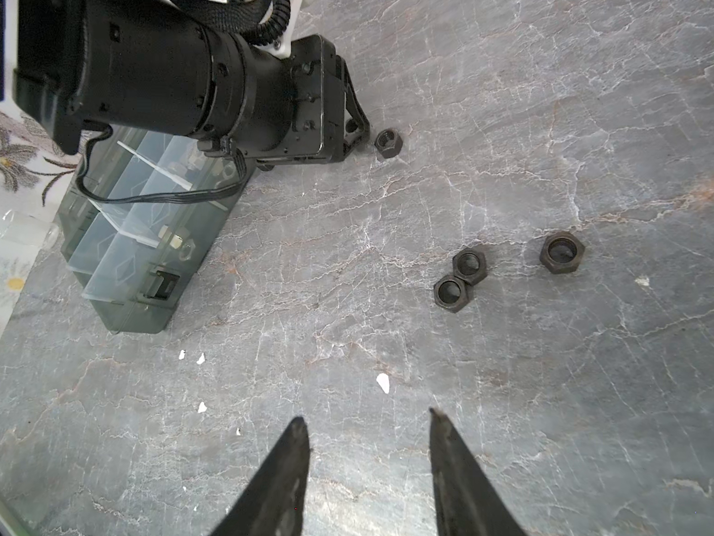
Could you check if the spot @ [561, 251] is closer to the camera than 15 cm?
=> no
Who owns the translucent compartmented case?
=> The photograph does not show who owns the case, so this cannot be determined.
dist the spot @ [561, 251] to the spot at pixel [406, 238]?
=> 10.3 cm
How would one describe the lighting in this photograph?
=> The scene is lit brightly enough for the surface and the objects on it to be seen clearly.
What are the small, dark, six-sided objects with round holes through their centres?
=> They are hex nuts.
